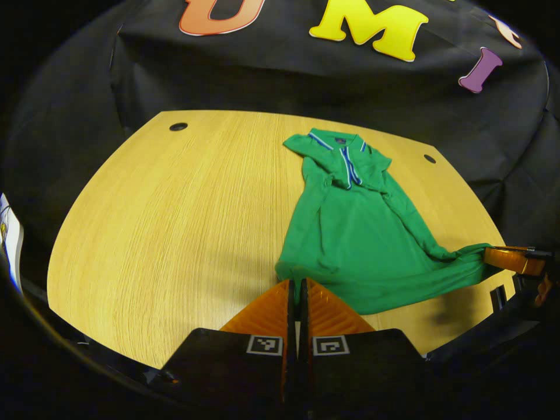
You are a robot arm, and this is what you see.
Q: depth of the spot at pixel column 434, row 249
No need to be exact. Don't use digits.
A: Nineteen centimetres
Q: depth of the spot at pixel column 308, row 269
No need to be exact. Don't use digits.
A: Seventeen centimetres
Q: depth of the spot at pixel column 321, row 238
No need to be exact. Don't use digits.
A: Twenty centimetres
Q: depth of the spot at pixel column 417, row 250
No need to be exact. Don't use digits.
A: Nineteen centimetres
Q: depth of the spot at pixel column 331, row 308
No need to be exact. Don't use digits.
A: Nine centimetres
Q: depth of the spot at pixel column 313, row 314
No need to be exact. Don't use digits.
A: Eight centimetres
